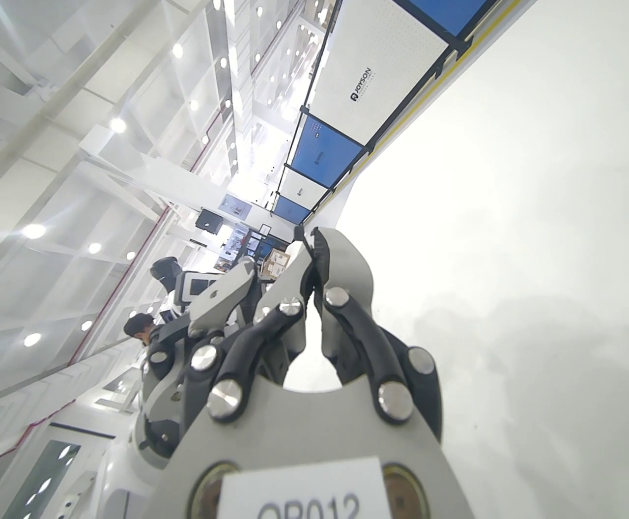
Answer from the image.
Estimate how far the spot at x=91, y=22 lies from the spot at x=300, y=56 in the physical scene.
~3.68 metres
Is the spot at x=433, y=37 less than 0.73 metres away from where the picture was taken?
no
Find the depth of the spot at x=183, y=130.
~3.88 metres
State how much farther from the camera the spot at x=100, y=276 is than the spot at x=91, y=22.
~1.36 metres
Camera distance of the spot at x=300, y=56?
~4.98 metres
